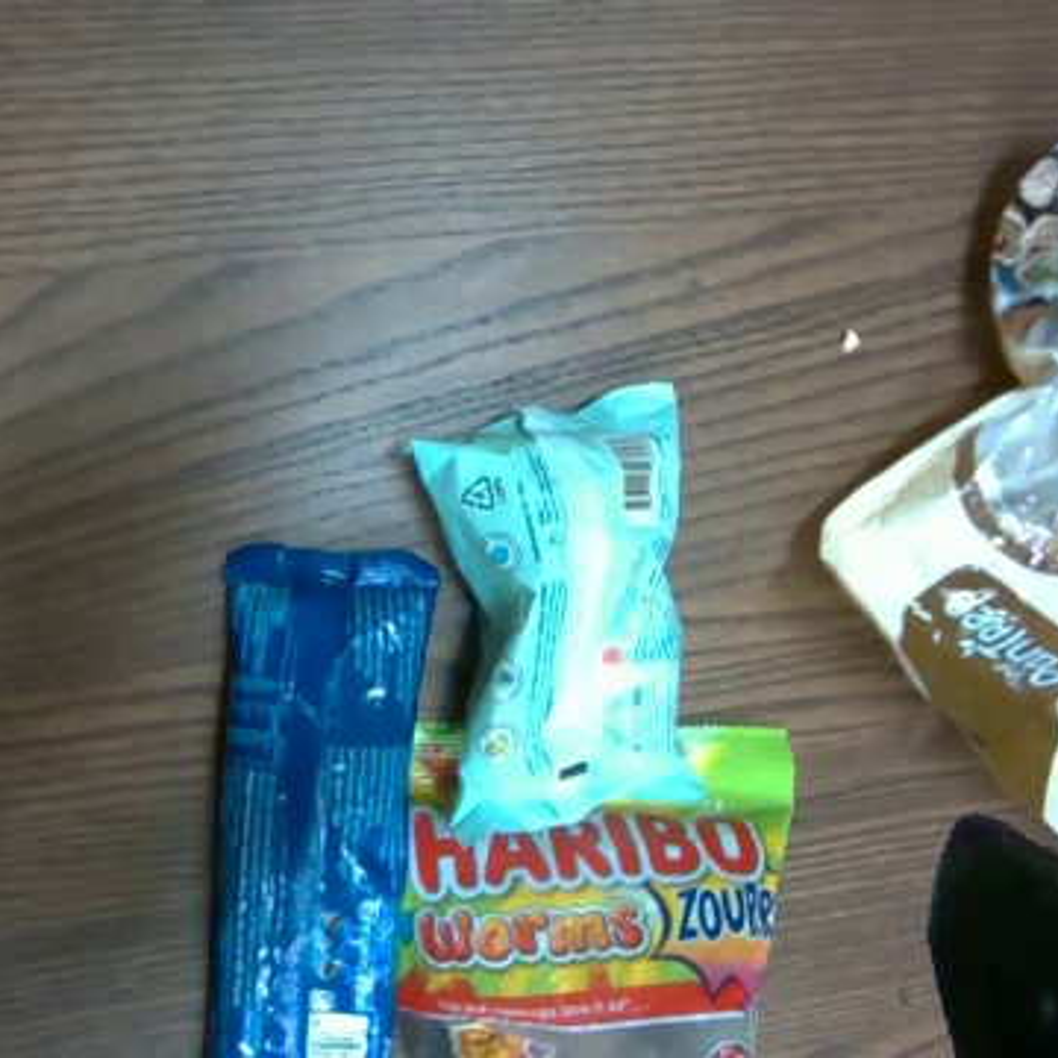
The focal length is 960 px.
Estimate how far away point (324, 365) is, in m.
0.29
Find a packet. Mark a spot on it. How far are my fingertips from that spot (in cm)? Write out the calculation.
Where the fingertips would meet: at (408, 868), depth ≈ 9.5 cm
Packet: at (586, 936), depth ≈ 26.6 cm
Ahead = object depth - fingertip depth = 26.6 - 9.5 = 17.1 cm
Right of the fingertips ≈ 4.8 cm
Down from the fingertips ≈ 8.0 cm
Total distance = √(ahead² + right² + down²) = √(17.1² + 4.8² + 8.0²) = 19.5 cm
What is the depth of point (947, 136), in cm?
31.7
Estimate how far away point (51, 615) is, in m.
0.28
